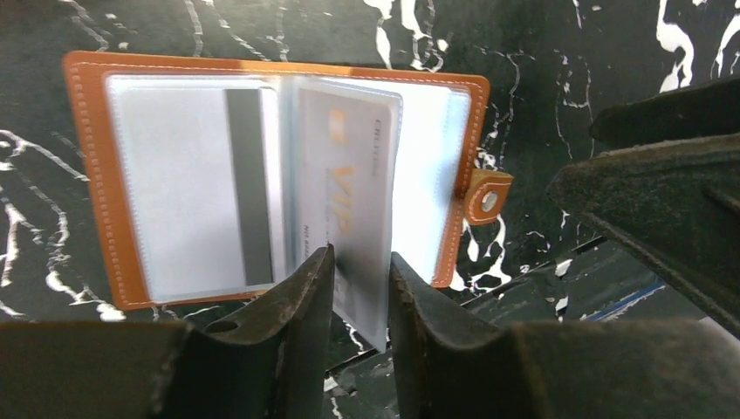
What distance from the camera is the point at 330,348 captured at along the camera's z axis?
0.21m

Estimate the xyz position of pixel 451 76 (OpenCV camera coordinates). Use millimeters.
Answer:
(37, -57, 156)

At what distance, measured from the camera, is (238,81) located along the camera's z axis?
140mm

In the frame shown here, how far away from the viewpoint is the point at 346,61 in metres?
0.15

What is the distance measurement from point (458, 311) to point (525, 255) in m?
0.16

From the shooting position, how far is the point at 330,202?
0.470 ft

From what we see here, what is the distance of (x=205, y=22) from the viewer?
136mm

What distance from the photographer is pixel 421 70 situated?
0.540ft

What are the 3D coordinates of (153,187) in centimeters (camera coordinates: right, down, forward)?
(-8.2, -1.0, 14.6)

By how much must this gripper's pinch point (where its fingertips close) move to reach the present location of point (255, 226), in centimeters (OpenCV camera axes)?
(-4.4, -1.2, 1.3)

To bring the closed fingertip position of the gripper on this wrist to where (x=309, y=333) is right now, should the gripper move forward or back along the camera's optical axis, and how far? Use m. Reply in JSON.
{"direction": "back", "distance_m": 0.062}

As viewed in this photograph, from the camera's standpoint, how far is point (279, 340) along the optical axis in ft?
0.21

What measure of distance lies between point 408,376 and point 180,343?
0.181ft

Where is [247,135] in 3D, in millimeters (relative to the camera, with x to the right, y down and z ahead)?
(-45, -30, 147)

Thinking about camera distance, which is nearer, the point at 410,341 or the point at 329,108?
the point at 410,341

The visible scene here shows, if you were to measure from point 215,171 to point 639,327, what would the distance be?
14.5cm

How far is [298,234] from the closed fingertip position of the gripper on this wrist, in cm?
3.3

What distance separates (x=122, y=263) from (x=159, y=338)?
147 millimetres

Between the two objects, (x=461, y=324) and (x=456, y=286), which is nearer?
(x=461, y=324)

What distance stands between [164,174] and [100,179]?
2.3cm

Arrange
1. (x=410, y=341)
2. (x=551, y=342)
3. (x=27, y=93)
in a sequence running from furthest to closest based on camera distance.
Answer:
1. (x=27, y=93)
2. (x=410, y=341)
3. (x=551, y=342)

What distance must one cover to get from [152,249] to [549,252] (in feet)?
0.71

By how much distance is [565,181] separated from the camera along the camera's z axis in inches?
4.13

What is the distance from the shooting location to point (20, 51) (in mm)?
125

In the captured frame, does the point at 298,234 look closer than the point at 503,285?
Yes

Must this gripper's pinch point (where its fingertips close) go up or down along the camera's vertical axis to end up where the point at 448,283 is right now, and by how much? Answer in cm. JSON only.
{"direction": "down", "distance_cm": 1.9}

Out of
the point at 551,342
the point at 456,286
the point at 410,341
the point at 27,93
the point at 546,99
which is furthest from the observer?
the point at 456,286
